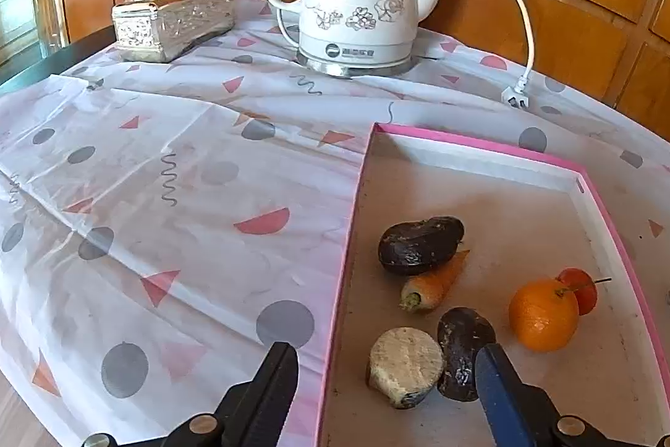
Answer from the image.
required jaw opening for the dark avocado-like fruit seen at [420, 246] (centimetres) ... 3.0
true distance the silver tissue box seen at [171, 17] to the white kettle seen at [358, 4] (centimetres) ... 26.7
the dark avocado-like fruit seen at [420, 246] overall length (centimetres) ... 4.7
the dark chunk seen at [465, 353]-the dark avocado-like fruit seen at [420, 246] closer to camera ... dark chunk
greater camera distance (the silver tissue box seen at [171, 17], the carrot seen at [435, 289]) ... silver tissue box
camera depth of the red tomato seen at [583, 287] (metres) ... 0.206
